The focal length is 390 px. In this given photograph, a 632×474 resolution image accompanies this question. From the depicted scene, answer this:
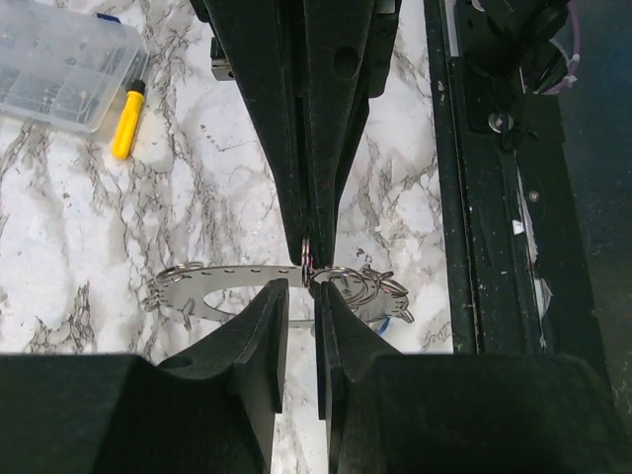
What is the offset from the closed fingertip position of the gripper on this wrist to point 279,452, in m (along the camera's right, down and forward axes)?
(-0.030, 0.178, 0.210)

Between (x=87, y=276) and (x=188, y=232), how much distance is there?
111 millimetres

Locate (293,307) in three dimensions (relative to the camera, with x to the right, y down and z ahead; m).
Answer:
(-0.026, 0.067, 0.396)

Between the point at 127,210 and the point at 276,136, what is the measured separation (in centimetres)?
34.9

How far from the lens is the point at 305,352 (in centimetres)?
38.5

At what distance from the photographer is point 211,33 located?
19.20 inches

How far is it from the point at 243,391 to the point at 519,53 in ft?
1.63

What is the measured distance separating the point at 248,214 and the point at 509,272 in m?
0.29

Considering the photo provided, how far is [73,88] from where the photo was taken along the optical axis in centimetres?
41.4

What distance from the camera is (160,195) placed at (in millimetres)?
425

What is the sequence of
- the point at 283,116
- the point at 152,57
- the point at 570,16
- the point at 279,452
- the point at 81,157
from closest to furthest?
1. the point at 283,116
2. the point at 279,452
3. the point at 81,157
4. the point at 152,57
5. the point at 570,16

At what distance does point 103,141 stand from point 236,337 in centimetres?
44.0

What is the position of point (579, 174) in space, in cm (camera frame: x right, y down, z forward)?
(30.4, -7.9, 44.9)

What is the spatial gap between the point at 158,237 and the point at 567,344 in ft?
1.45

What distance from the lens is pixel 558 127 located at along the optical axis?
18.29 inches

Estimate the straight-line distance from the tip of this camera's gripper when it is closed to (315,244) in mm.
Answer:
19

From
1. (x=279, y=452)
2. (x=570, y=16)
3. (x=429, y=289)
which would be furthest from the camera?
(x=570, y=16)

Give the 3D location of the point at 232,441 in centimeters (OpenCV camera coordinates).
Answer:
(-1.5, 3.5, 6.8)

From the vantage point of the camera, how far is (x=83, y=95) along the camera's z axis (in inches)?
16.19

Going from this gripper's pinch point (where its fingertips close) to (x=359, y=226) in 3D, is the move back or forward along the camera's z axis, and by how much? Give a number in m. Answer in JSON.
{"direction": "forward", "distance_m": 0.274}

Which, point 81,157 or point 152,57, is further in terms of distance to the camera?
point 152,57

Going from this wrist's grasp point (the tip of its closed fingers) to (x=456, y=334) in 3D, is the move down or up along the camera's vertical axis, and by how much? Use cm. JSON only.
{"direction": "down", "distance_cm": 7.7}

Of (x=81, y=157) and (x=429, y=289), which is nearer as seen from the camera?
(x=429, y=289)

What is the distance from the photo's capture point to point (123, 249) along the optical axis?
407mm

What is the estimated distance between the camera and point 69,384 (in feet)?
0.11

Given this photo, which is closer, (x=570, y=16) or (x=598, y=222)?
(x=598, y=222)

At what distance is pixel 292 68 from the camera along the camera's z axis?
11.9 centimetres
